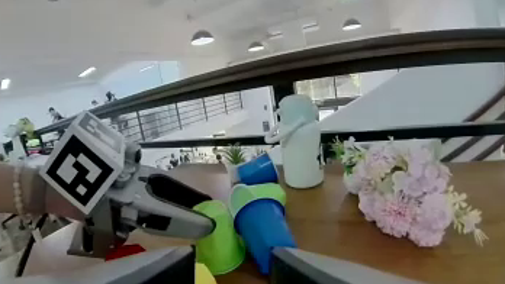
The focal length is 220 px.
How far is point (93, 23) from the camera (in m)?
3.719
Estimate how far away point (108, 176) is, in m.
0.185
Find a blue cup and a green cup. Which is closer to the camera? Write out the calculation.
Blue cup: pixel (260, 170), depth ≈ 45.9 cm
Green cup: pixel (222, 252), depth ≈ 25.5 cm
Compare the depths: 25.5 < 45.9
Closer to the camera: green cup
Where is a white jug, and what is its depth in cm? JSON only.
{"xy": [299, 131], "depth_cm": 39.7}
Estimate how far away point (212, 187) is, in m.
0.527
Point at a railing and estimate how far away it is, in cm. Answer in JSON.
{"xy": [254, 77], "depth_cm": 61.2}
